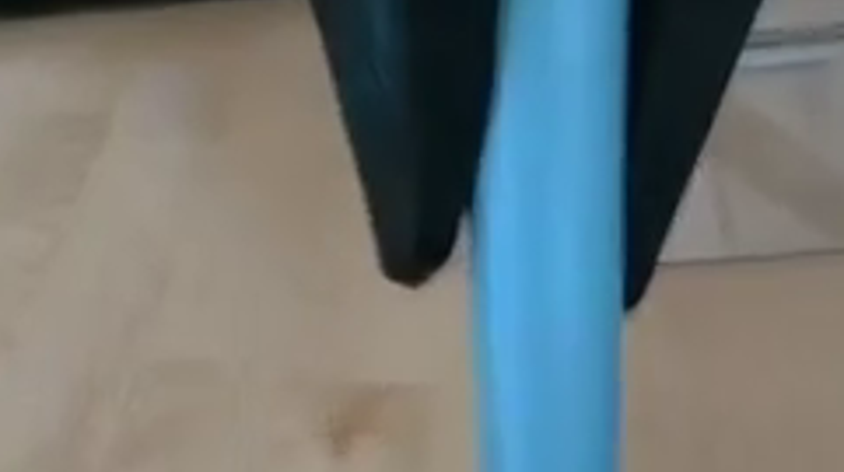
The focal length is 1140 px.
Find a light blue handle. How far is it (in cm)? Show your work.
Position in the image: (562, 291)
Edges: (478, 304), (622, 307)
Size in pixels = sqrt((622 - 478)^2 + (307 - 304)^2) = 144 px
Physical size ≈ 1.3 cm
Distance = focal length * physical size / size in pixels = 1140 * 1.3 / 144 = 10.3 cm
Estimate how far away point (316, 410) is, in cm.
33.1
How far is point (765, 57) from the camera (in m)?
0.386
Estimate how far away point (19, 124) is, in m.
0.457
